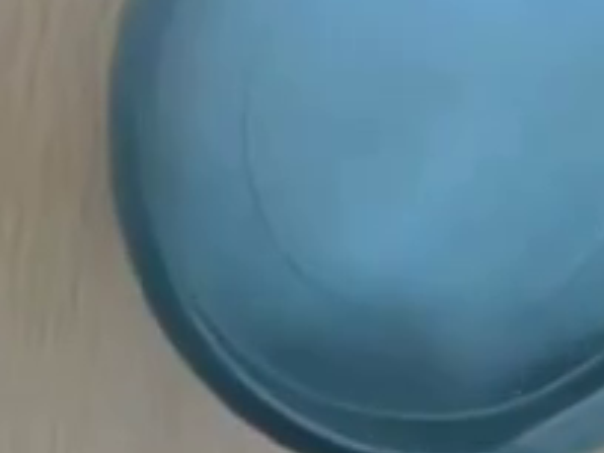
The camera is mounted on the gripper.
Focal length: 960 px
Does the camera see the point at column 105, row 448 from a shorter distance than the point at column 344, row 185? Nope
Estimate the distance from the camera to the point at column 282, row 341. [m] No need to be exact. Approx. 0.09 metres
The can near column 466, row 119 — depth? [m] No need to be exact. Approx. 0.09 metres
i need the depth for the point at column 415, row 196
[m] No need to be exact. Approx. 0.09 metres
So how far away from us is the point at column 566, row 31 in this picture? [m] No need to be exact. Approx. 0.09 metres
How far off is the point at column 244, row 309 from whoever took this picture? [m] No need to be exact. Approx. 0.09 metres
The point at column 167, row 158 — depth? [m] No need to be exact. Approx. 0.08 metres
